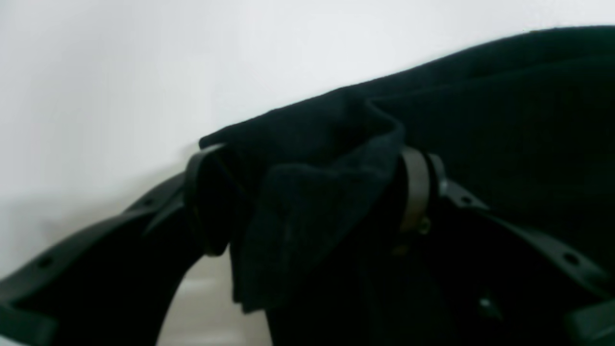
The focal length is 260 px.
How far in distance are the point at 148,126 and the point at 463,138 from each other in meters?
0.156

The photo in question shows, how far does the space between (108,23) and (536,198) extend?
22.9cm

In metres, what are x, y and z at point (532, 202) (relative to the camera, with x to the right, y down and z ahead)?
(0.098, 0.012, 0.115)

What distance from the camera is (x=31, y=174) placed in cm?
15.0

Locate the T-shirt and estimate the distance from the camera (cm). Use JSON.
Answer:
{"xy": [504, 120], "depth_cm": 11.3}

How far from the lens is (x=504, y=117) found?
113 millimetres

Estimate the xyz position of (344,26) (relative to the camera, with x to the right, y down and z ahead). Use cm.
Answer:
(1.6, -7.5, 13.0)

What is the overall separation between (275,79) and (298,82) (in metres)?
0.012

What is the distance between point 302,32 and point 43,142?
159 mm

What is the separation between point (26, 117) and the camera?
0.149 meters

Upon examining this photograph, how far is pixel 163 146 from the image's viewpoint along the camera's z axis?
13.7 cm

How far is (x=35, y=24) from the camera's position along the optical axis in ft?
0.472

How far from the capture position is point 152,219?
7.1 cm

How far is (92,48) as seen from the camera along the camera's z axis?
0.458ft

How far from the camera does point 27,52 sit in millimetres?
146
